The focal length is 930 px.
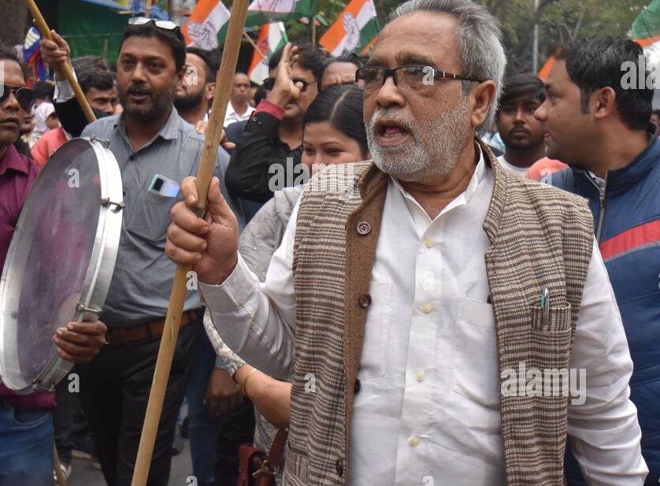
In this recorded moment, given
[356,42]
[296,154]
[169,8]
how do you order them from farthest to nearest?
1. [169,8]
2. [356,42]
3. [296,154]

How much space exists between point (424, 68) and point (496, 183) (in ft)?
1.03

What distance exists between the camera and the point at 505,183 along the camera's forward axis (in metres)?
2.20

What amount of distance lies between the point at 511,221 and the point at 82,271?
4.50ft

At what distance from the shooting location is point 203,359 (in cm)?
504

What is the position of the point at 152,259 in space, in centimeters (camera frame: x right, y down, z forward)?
(-71, 7, 371)

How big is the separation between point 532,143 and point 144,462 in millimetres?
3411

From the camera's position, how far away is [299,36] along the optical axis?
65.7 feet

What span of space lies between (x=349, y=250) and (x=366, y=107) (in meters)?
0.36

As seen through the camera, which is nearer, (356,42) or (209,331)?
(209,331)

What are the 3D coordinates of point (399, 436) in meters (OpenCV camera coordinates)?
(0.15, 0.42, 2.06)

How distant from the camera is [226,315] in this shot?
6.89 ft

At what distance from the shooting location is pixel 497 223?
82.6 inches

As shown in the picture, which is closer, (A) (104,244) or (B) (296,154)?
(A) (104,244)

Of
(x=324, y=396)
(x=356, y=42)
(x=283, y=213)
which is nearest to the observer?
(x=324, y=396)

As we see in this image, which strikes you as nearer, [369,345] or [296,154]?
[369,345]

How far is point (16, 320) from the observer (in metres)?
3.05

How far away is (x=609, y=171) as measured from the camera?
302cm

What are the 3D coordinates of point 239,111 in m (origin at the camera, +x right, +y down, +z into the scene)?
(-0.83, -1.21, 8.52)

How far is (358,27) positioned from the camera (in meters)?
11.3

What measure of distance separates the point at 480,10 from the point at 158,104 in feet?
6.44

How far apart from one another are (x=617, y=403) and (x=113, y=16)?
80.1 ft

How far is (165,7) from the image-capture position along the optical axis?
25.9 meters
